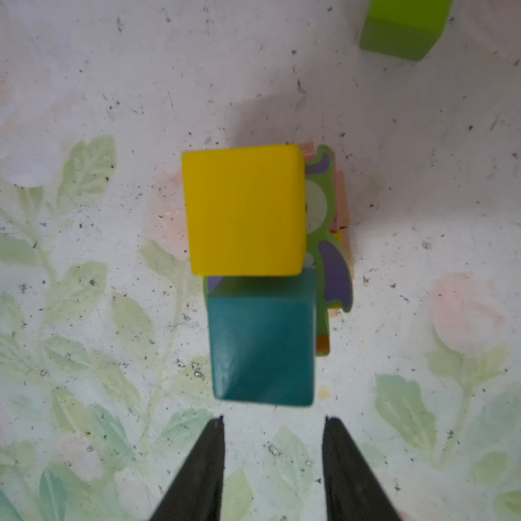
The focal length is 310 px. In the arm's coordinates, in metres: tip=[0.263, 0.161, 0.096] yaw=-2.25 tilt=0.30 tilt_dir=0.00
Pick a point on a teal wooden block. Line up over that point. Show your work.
Teal wooden block: pixel (261, 311)
Spot straight below the gripper: (299, 312)
Gap right in the picture ≈ -0.002 m
Gap up in the picture ≈ 0.037 m
Picture right, in the arm's axes = (cos(yaw), sin(yaw)) = (cos(-2.25), sin(-2.25)) = (-0.628, -0.778)
Picture up, in the arm's axes = (-sin(yaw), cos(yaw)) = (0.778, -0.628)
Move = gap right · picture right + gap up · picture up = -0.002 · (-0.628, -0.778) + 0.037 · (0.778, -0.628) = (0.030, -0.022) m
Goal = tip + move = (0.263, 0.161) + (0.030, -0.022) = (0.293, 0.139) m
Length of the move = √(0.030² + (-0.022)²) = 0.037 m
Already lined up (within 0.02 m)? 0.037 ≥ 0.02, so no
